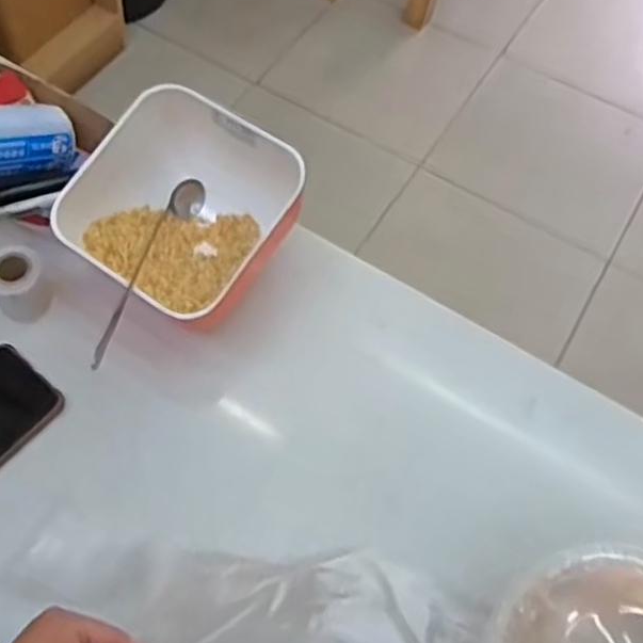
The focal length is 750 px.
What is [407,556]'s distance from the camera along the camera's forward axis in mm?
575

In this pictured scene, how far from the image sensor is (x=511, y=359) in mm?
641

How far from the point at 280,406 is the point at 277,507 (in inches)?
3.09

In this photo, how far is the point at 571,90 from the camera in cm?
226.2

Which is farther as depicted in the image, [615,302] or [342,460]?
[615,302]

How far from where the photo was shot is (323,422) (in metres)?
0.609

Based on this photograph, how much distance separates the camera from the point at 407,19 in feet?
7.408

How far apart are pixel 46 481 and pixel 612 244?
172.0cm

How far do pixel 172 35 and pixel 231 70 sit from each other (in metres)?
0.235

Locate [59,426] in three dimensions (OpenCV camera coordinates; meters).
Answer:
(-0.208, 0.083, 0.583)

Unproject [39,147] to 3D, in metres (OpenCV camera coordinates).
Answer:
(-0.252, -0.155, 0.644)

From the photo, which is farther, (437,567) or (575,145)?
(575,145)

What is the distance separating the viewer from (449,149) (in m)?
2.027

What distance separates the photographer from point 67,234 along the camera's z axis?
60.4 centimetres

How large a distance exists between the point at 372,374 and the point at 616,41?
222.4 cm

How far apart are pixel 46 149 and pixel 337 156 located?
53.79 inches

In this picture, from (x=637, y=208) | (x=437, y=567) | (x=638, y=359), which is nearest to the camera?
(x=437, y=567)

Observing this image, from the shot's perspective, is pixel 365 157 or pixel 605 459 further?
pixel 365 157

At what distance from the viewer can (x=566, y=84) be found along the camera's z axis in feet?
7.479

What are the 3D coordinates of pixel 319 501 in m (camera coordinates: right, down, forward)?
(-0.003, 0.137, 0.587)

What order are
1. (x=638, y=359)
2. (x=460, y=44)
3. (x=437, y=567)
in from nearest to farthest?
(x=437, y=567)
(x=638, y=359)
(x=460, y=44)

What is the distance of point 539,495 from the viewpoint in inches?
24.36

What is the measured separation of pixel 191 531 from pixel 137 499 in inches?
1.93
